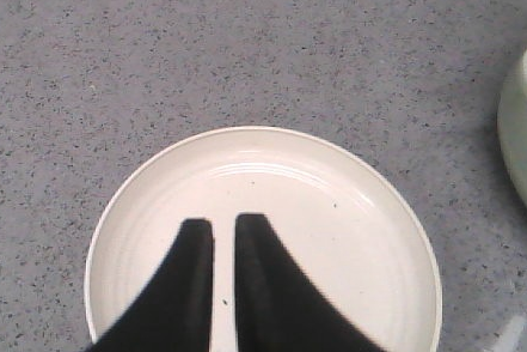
The gap between the jaw tips and the cream plate at (x=345, y=224) is about 26 centimeters.
